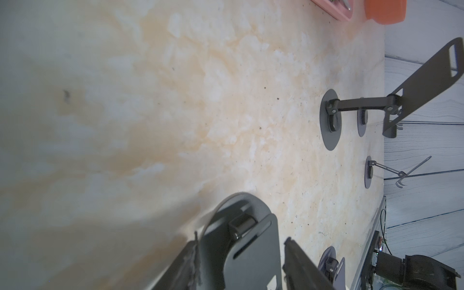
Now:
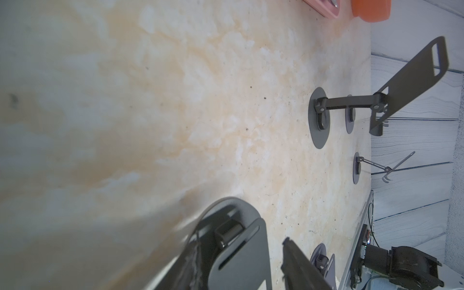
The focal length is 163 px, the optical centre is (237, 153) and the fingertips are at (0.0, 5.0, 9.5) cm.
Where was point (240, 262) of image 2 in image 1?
[253, 255]
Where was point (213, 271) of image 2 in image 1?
[229, 259]
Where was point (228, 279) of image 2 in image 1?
[242, 270]
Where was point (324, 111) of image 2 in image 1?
[336, 112]
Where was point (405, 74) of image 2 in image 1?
[420, 76]
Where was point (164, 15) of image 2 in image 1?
[189, 21]
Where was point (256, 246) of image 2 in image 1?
[268, 241]
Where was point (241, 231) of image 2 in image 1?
[254, 224]
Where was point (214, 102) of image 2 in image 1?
[231, 101]
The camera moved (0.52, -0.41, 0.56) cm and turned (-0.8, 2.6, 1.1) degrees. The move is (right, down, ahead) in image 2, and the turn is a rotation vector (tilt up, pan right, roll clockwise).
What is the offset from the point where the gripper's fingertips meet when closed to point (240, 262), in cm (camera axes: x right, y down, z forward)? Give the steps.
Same point in image 1: (253, 255)
Lens distortion: small
Corrected for the turn = (253, 255) rotated by (0.8, -2.6, -1.1) degrees = (247, 251)
Parallax in y = 251 - 262 = -11 px
Pixels from centre = 251 - 153 = 98 px
Depth = (focal length * move down - pixels from centre * move ahead) / parallax = (163 * (-0.41) - 98 * 0.56) / (-11) = (-66.83 - 54.88) / (-11) = -121.71 / (-11) = 11.1 cm
Right of the camera ~ 0.2 cm
Down from the camera ~ 6.9 cm
From the fingertips = (right, down, depth) - fingertips = (0.2, 6.9, 11.1) - (0.0, 5.0, 9.5) = (0.2, 1.9, 1.6) cm
Would closing now pinch that exact spot? no
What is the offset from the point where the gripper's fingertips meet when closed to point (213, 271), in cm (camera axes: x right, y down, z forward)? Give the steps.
Same point in image 1: (229, 259)
Lens distortion: small, but non-square pixels can throw off triangulation
Depth by eye ~ 9.8 cm
Right of the camera ~ -1.4 cm
Down from the camera ~ 6.6 cm
From the fingertips = (right, down, depth) - fingertips = (-1.4, 6.6, 9.8) - (0.0, 5.0, 9.5) = (-1.4, 1.6, 0.3) cm
Would closing now pinch that exact spot? maybe
